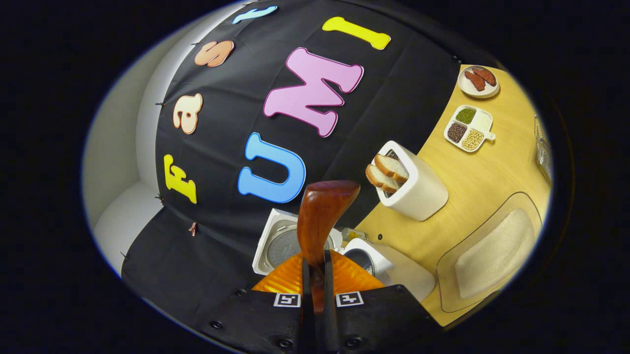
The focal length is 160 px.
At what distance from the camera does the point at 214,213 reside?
2.474 feet

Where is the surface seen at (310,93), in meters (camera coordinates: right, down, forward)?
(-0.021, -0.364, 0.508)

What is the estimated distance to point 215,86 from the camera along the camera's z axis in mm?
489

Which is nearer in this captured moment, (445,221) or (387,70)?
(445,221)

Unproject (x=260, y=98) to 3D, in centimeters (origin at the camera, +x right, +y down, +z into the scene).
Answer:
(-22.2, -36.9, 52.7)

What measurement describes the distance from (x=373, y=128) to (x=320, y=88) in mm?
265

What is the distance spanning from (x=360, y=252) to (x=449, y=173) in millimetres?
359

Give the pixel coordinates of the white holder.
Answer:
(410,190)

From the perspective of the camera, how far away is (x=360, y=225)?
2.382 ft

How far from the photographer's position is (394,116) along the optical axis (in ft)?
1.696

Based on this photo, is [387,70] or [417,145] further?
[417,145]

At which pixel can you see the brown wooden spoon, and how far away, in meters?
(320,216), 0.093 meters

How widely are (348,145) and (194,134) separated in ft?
2.479

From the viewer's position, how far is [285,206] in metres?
0.740

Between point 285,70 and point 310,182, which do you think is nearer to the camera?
point 285,70

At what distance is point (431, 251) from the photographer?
0.288m

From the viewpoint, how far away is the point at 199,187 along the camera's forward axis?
0.697 meters

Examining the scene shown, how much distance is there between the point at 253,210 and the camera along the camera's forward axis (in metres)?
0.749

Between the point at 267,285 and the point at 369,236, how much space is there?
0.631 m
